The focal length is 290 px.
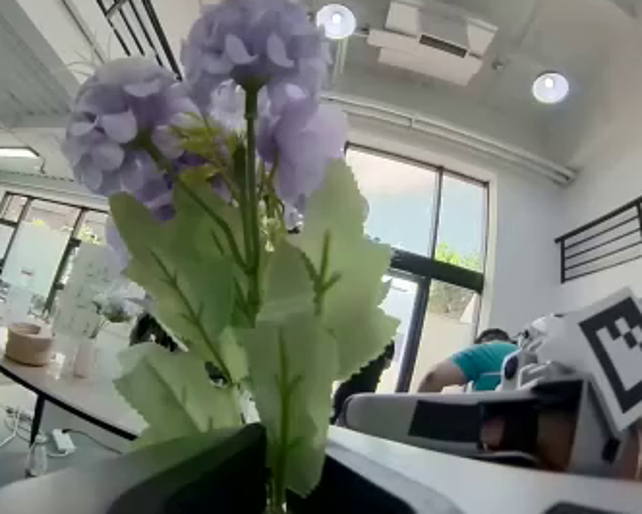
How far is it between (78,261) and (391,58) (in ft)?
17.986

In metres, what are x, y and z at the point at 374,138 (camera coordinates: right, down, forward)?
(0.924, -2.010, 4.849)

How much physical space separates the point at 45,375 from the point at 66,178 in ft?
17.442

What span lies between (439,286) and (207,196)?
4.839m

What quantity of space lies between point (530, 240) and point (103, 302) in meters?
5.697

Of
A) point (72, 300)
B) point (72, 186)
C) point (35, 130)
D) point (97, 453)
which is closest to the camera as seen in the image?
point (97, 453)

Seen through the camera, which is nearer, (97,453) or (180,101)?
(180,101)

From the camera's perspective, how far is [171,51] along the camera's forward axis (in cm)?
278.8

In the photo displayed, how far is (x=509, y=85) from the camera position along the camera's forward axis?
4.223 meters

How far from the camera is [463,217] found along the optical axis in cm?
492.9

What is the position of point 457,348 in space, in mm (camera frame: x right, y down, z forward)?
(2133, 1375, 4269)

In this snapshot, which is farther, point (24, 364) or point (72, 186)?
point (72, 186)

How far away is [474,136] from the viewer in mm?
4491

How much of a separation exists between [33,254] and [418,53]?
7.222 m

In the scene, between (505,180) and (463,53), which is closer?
(463,53)

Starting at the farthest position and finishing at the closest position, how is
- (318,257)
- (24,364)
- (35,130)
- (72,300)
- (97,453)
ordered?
(72,300)
(35,130)
(97,453)
(24,364)
(318,257)

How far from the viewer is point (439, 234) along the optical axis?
15.636 feet

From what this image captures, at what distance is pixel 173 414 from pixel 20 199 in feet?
24.216

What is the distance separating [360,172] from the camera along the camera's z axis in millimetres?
4950

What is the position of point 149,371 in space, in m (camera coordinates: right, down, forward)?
(-0.060, 0.041, 0.088)

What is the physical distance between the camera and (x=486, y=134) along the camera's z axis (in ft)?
14.908

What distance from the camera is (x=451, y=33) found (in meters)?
3.127

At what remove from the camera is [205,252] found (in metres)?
0.099
